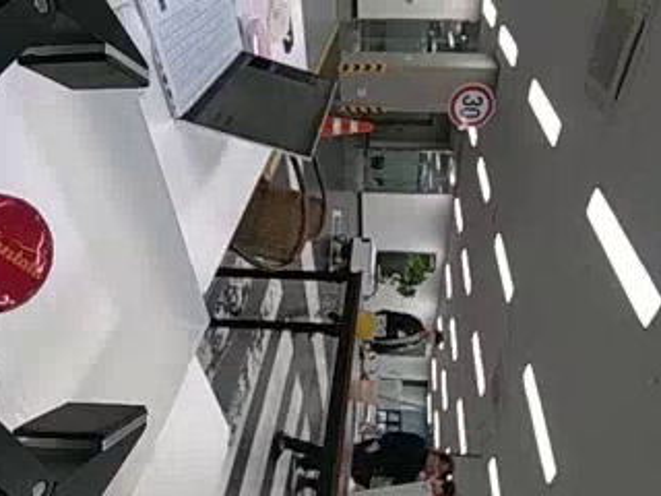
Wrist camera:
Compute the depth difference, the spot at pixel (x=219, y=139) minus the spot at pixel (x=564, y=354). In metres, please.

Roughly -3.14 m.

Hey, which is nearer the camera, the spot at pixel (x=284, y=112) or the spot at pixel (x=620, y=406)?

The spot at pixel (x=284, y=112).

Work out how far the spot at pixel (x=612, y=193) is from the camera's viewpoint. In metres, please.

Roughly 3.30 m.

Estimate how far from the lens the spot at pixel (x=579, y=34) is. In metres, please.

Roughly 4.05 m.

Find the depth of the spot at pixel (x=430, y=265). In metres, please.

Roughly 11.40 m.

